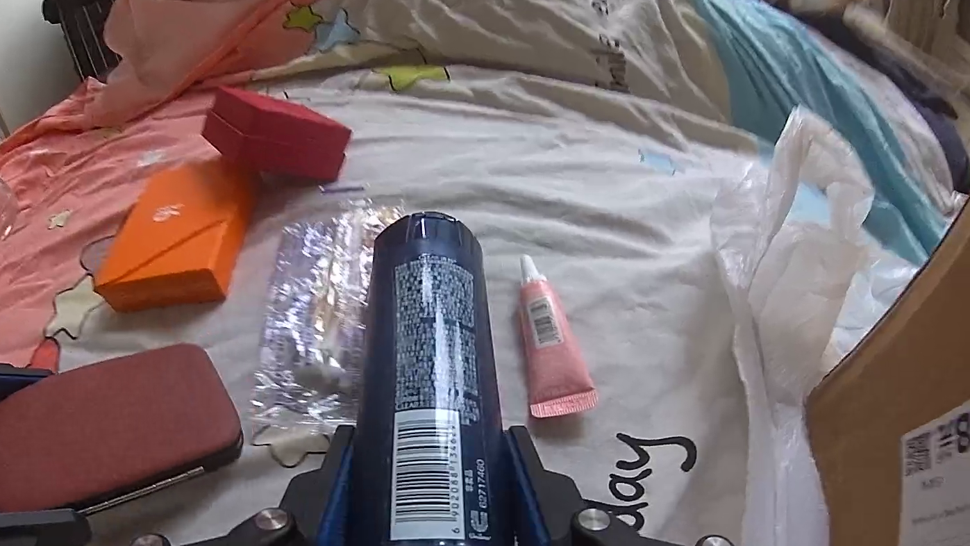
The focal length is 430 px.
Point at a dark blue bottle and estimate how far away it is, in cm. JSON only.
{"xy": [428, 523], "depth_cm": 8.3}
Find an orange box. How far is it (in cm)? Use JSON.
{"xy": [177, 246], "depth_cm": 18.3}
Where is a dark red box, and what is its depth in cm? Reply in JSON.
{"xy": [269, 134], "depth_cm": 19.2}
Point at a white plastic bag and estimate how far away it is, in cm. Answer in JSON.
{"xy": [790, 275], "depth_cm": 14.2}
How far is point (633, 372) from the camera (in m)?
0.158
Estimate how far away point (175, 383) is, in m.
0.138
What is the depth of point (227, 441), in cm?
13.3
